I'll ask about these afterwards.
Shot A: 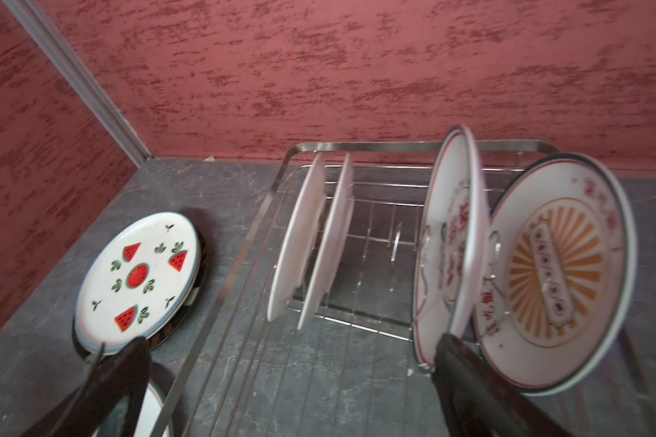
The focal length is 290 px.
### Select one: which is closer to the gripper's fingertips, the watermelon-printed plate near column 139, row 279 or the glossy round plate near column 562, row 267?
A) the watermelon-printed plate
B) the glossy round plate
B) the glossy round plate

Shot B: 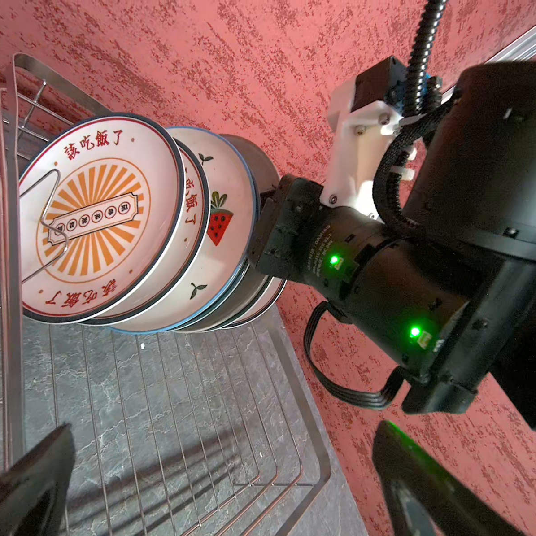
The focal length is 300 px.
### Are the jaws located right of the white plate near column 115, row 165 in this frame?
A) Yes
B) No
A) Yes

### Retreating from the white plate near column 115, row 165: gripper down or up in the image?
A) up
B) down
B) down

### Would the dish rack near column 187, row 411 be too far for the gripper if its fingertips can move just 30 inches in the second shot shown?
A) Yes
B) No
B) No

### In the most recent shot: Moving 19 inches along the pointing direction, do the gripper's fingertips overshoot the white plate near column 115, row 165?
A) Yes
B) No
A) Yes

